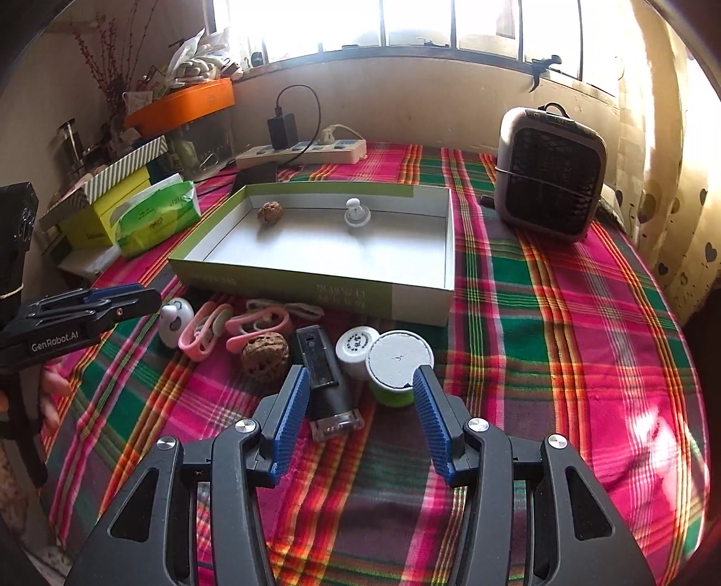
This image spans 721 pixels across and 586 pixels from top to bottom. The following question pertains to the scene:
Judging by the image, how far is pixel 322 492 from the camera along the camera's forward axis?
116 millimetres

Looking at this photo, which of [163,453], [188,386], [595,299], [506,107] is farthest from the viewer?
[506,107]

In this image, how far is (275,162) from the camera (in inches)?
17.11

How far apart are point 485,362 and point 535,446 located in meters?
0.10

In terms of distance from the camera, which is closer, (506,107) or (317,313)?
(317,313)

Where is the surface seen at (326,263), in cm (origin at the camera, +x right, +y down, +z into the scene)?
(-2.8, -3.3, 23.5)

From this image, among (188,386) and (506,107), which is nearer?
(188,386)

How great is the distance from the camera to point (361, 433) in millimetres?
139

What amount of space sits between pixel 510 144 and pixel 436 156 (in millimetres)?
256

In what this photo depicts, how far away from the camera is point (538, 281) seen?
20.4 centimetres

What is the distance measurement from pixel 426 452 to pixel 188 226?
1.246 feet

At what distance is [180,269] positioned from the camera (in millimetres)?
213

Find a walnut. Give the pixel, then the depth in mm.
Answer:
(269, 211), 272 mm

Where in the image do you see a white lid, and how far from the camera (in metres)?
(397,365), 0.132 metres

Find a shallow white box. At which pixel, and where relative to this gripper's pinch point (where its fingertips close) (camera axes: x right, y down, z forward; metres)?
(316, 293), offset (-0.030, -0.043, 0.058)

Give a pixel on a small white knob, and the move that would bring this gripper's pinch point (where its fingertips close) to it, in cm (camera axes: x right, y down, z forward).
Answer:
(357, 215), offset (-0.2, -12.0, 12.9)

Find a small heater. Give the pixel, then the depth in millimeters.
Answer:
[550,176], 200 millimeters

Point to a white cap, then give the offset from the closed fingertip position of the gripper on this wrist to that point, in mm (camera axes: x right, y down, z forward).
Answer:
[356, 345], offset (-2, -12, 26)

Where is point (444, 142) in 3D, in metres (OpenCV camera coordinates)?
(0.180, -0.335, 0.493)

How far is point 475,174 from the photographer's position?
37.4 centimetres

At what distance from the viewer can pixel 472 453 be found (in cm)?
6.9

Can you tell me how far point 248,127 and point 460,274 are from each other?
2.105 ft

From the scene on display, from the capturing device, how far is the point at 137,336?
0.20 m
